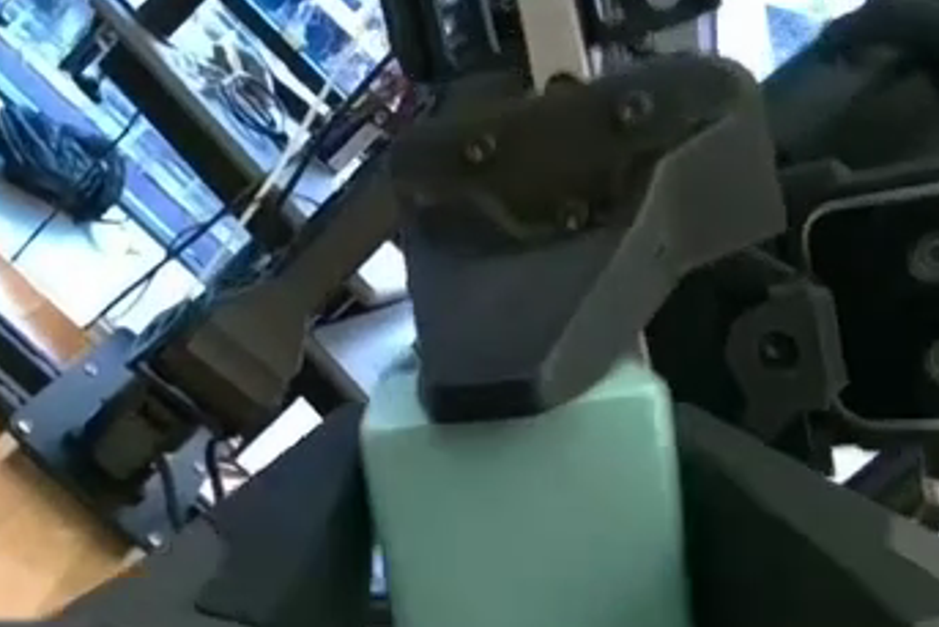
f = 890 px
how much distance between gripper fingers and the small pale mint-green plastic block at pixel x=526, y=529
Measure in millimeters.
About 22 mm
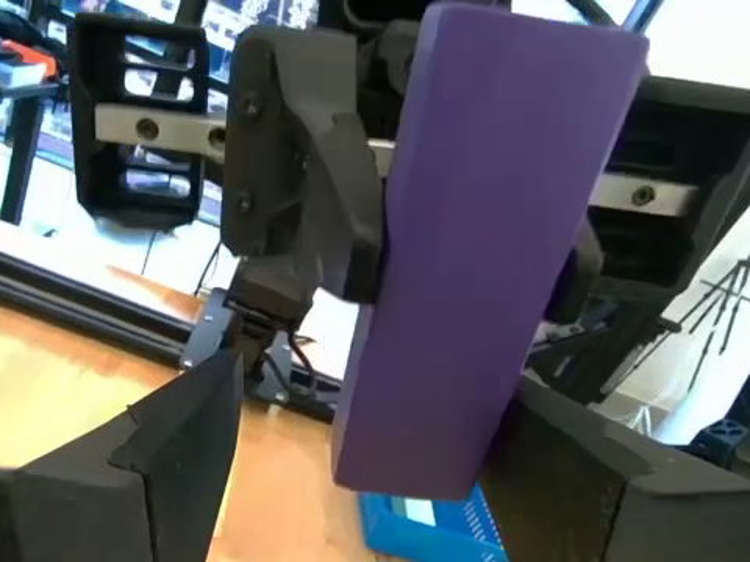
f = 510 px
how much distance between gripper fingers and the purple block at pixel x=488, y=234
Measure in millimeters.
About 47 mm
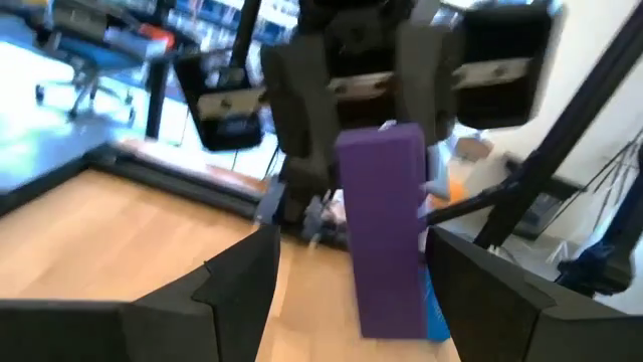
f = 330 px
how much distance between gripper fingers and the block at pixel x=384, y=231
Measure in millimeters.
About 11 mm
